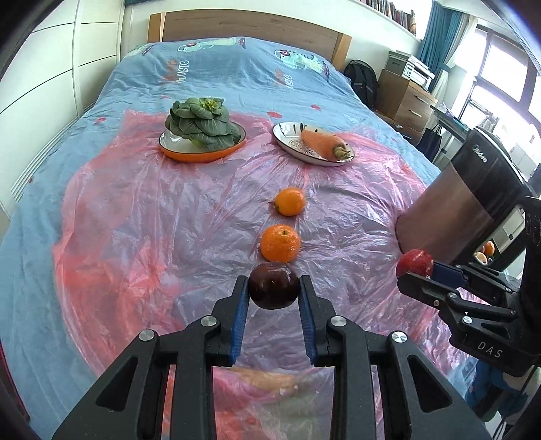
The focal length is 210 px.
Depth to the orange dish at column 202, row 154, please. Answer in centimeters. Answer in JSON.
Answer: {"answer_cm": 31.3}
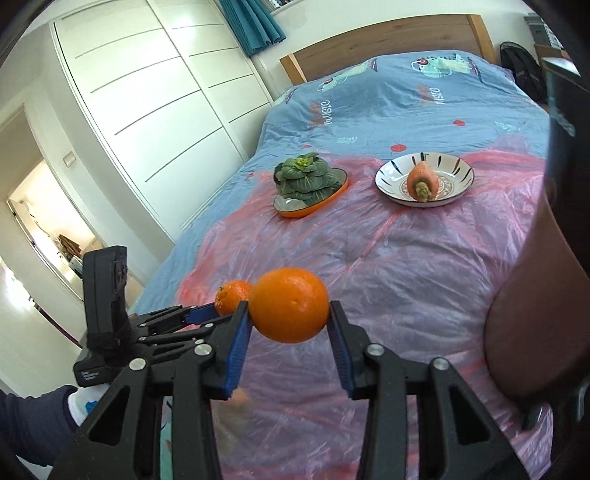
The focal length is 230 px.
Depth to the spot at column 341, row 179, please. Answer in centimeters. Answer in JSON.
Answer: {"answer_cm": 44.7}
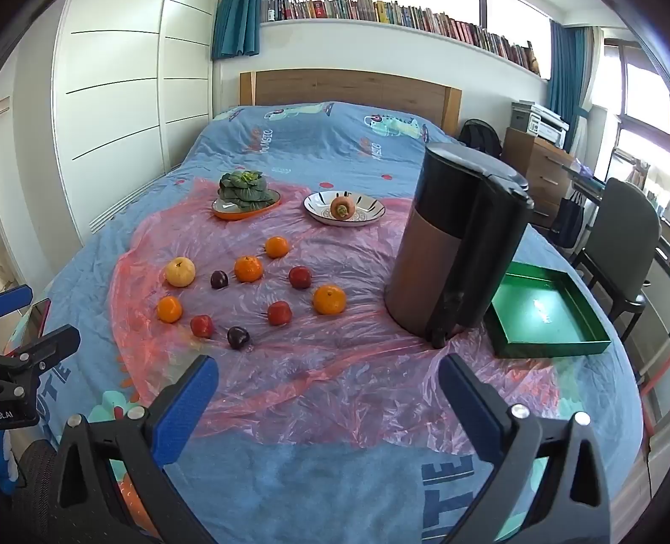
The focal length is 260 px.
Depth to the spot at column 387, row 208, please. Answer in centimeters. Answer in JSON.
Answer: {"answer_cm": 63.9}
